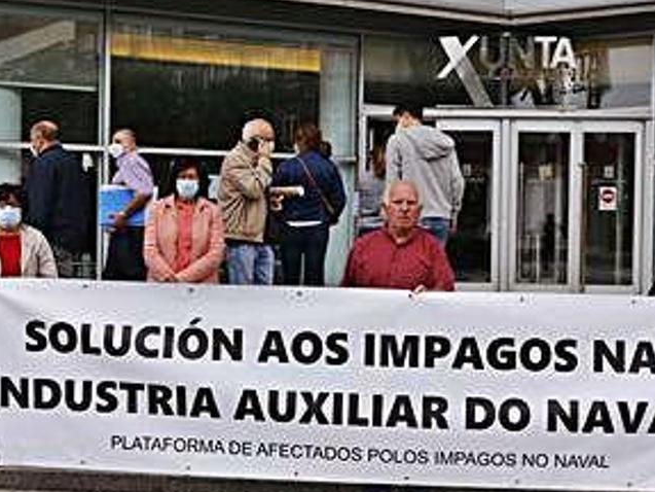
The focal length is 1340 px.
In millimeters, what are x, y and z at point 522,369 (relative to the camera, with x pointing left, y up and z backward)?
(-1048, -659, -7178)

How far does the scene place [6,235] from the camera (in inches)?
302

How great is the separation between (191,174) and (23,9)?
7693 millimetres

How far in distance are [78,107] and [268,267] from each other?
6.28 meters

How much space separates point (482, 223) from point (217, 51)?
4141 mm

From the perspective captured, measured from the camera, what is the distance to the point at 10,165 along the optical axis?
1537 cm

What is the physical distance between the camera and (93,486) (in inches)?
322

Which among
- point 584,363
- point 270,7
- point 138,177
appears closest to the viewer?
point 584,363

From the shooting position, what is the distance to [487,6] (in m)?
16.7

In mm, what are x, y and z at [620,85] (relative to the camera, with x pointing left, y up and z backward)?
(-3809, 2078, -17394)

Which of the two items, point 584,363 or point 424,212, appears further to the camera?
point 424,212

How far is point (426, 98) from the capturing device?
17.6 meters

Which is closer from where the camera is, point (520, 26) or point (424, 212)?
point (424, 212)

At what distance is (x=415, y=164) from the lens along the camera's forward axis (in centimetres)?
1165

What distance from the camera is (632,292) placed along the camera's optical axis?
55.5 feet

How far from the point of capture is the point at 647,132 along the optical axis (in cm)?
1708

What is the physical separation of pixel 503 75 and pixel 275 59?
3.05 metres

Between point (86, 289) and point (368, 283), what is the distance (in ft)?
5.10

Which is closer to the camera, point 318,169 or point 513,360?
point 513,360

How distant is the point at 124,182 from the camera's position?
10.7 meters

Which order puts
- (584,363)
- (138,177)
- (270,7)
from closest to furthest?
(584,363)
(138,177)
(270,7)

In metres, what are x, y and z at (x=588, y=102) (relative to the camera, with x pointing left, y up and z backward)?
(-3.42, 1.88, -17.52)

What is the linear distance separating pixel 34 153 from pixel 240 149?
2.45 metres
